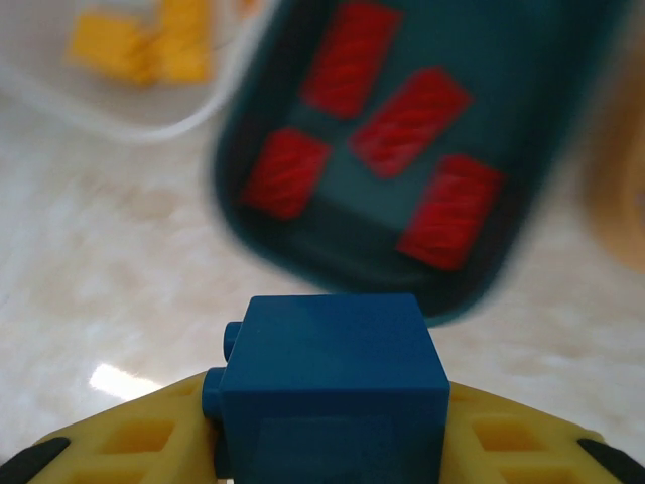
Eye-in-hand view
Query: Is the blue plastic brick at x=328, y=374 more in the foreground than the spot at pixel x=578, y=34?
Result: yes
Query: Between the spot at pixel x=599, y=17 and the spot at pixel x=457, y=57, which is further from where the shot was taken?
Result: the spot at pixel x=457, y=57
Query: Determine the distance from the spot at pixel x=599, y=17 to the blue plastic brick at x=328, y=374. Answer in cm. No need to be exact.
Result: 26 cm
Query: What's the depth of the spot at pixel x=546, y=235 in this frame? Answer in cm. No need to be exact.
Result: 26 cm
Query: What distance separates the spot at pixel x=267, y=167 from the camera? Answer in cm. No need to be exact.
Result: 25 cm
Query: Is it more than 11 cm from the camera to the spot at pixel x=556, y=102?
Result: yes
Query: what is distance of the spot at pixel x=184, y=394 to the camera
Answer in cm. No need to be exact.
Result: 8 cm
Query: Find the real distance, not the image one, between the spot at pixel x=578, y=34 and the spot at pixel x=267, y=167. Answer in cm. No need to be exact.
Result: 20 cm
